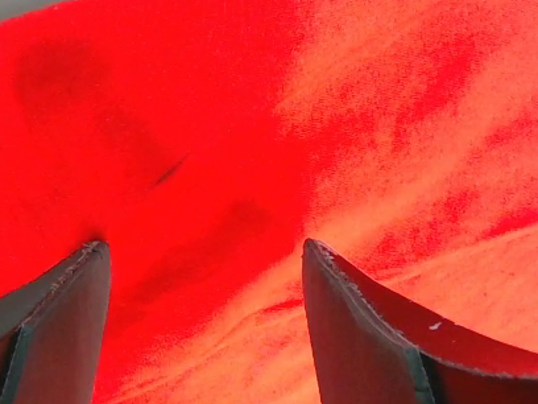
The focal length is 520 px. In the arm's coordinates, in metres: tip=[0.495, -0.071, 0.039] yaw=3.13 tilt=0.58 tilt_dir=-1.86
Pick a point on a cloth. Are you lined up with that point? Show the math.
Cloth: pixel (385, 87)
Where the gripper would land: (198, 238)
Offset right in the picture ~ 0.057 m
Offset up in the picture ~ 0.045 m
Picture right, in the arm's axes = (cos(yaw), sin(yaw)) = (cos(3.13), sin(3.13)) = (-1.000, 0.012)
Picture up, in the arm's axes = (-sin(yaw), cos(yaw)) = (-0.012, -1.000)
Move = offset right * picture right + offset up * picture up = 0.057 * (-1.000, 0.012) + 0.045 * (-0.012, -1.000) = (-0.058, -0.044) m
Target = tip + move = (0.495, -0.071) + (-0.058, -0.044) = (0.437, -0.115) m
Distance to move = sqrt((-0.058)**2 + (-0.044)**2) = 0.073 m
Lined up (within 0.02 m)? 0.073 >= 0.02, so no
